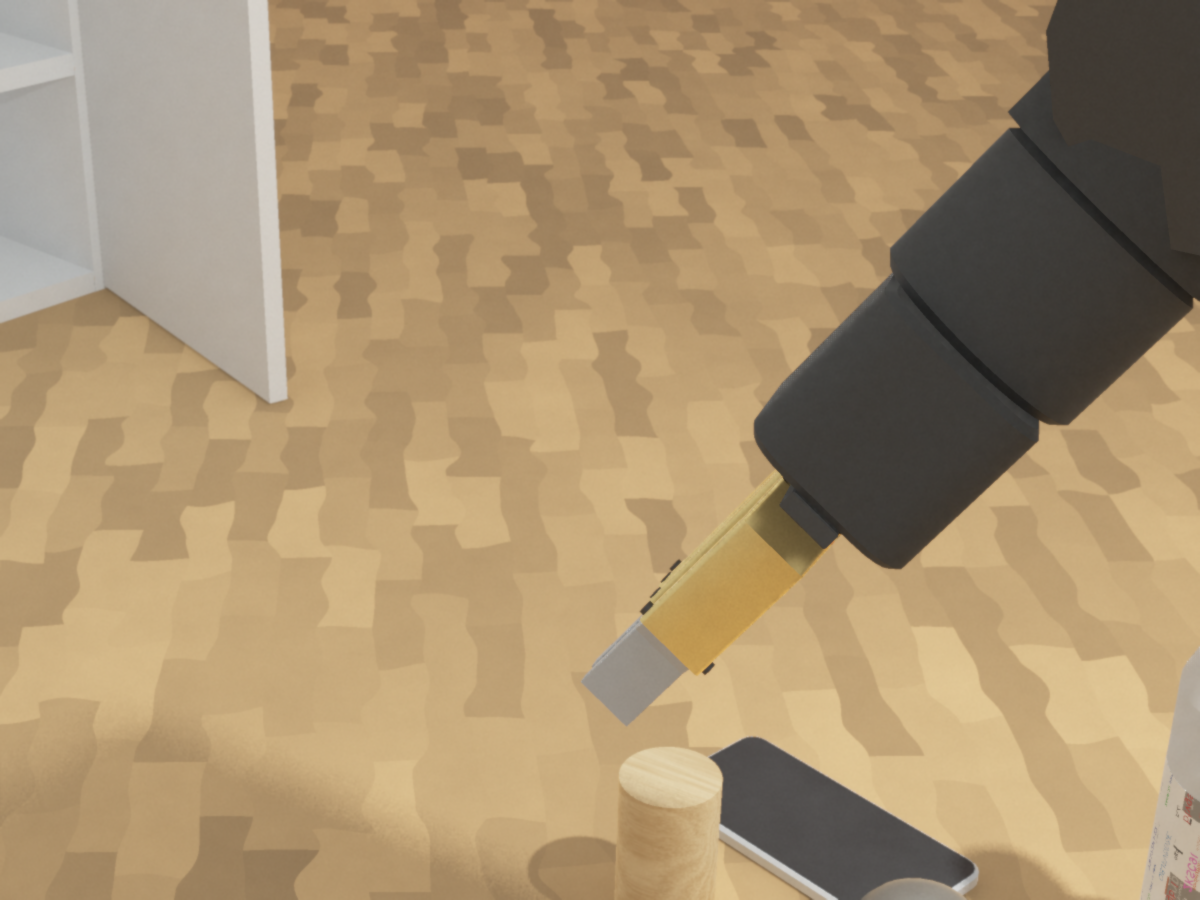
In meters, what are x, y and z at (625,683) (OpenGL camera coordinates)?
(0.008, -0.071, -0.593)

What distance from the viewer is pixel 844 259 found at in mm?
1699

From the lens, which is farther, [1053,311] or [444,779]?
[444,779]

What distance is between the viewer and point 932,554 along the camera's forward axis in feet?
4.030

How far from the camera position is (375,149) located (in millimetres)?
1947

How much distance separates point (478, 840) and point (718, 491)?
403 mm

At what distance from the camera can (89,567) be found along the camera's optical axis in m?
1.188

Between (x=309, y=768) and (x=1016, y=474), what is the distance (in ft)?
1.840

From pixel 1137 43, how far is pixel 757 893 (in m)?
0.538

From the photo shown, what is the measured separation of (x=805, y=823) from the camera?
0.963m

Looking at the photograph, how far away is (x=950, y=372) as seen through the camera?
519mm

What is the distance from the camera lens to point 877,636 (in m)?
1.138

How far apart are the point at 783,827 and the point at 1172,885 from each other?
232 millimetres

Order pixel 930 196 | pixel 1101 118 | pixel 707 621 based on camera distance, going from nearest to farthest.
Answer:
pixel 1101 118, pixel 707 621, pixel 930 196

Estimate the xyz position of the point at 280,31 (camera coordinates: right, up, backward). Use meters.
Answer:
(-0.385, 0.504, -2.356)

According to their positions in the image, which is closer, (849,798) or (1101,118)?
(1101,118)

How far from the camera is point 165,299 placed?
1.502 meters
